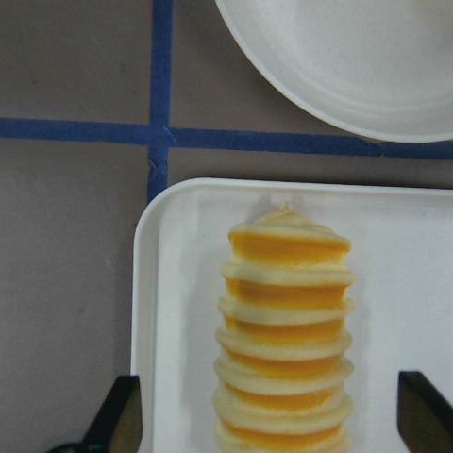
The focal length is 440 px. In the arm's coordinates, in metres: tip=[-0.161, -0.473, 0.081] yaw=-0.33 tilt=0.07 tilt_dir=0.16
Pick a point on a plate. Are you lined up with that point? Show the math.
Plate: at (393, 70)
Going straight down, the gripper lands at: (257, 354)
Gap right in the picture ≈ 0.076 m
Gap up in the picture ≈ 0.132 m
Picture right, in the arm's axes = (cos(yaw), sin(yaw)) = (cos(-0.33), sin(-0.33)) = (0.946, -0.324)
Picture up, in the arm's axes = (-sin(yaw), cos(yaw)) = (0.324, 0.946)
Move = gap right × picture right + gap up × picture up = 0.076 × (0.946, -0.324) + 0.132 × (0.324, 0.946) = (0.115, 0.100) m
Target = tip + move = (-0.161, -0.473) + (0.115, 0.100) = (-0.046, -0.373) m
Length of the move = √(0.115² + 0.100²) = 0.152 m
Lined up (within 0.02 m)? 0.152 ≥ 0.02, so no
